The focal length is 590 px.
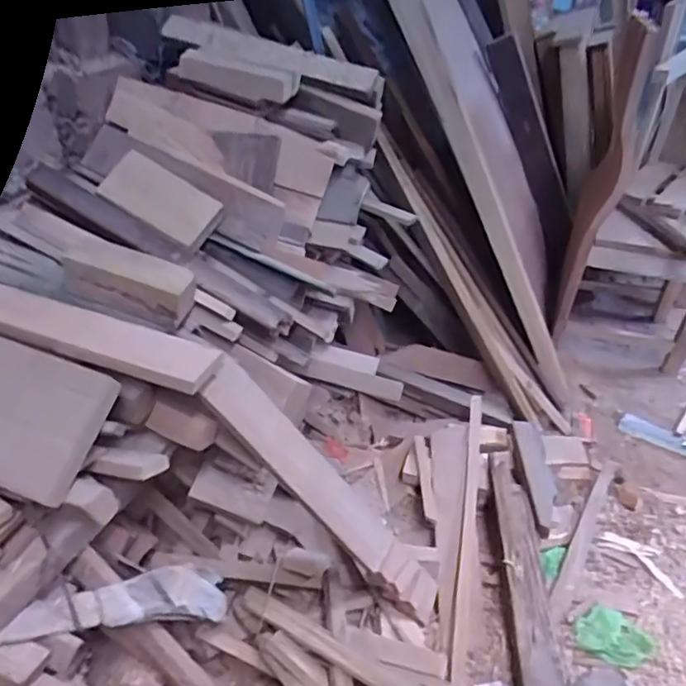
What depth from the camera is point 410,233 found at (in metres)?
1.562

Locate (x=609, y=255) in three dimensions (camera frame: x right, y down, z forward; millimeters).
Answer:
(863, -282, 1907)

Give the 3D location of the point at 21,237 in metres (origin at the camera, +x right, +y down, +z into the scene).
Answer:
(-0.581, -0.191, 1.065)

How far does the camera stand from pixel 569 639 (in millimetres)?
1196

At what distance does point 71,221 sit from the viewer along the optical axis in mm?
1084

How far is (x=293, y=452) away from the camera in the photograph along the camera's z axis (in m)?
1.039

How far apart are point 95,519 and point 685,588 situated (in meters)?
1.361

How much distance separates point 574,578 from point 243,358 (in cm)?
89.9

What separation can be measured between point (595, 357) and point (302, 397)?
47.40 inches

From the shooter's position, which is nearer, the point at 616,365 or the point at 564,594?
the point at 564,594

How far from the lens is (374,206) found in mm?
1508

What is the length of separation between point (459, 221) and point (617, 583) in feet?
3.176

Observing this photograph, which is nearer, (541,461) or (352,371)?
(352,371)

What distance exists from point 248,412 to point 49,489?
315mm

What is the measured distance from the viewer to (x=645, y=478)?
68.67 inches

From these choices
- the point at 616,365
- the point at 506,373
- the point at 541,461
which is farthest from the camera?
the point at 616,365

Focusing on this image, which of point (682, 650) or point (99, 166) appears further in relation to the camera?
point (682, 650)

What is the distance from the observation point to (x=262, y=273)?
3.778ft

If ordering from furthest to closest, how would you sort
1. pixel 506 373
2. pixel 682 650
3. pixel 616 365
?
pixel 616 365, pixel 506 373, pixel 682 650

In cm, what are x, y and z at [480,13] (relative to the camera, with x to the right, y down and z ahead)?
(32.5, -77.9, 139.3)

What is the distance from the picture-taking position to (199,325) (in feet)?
3.457

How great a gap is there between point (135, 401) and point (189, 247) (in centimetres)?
33.6

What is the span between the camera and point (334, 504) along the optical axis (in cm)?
108.7
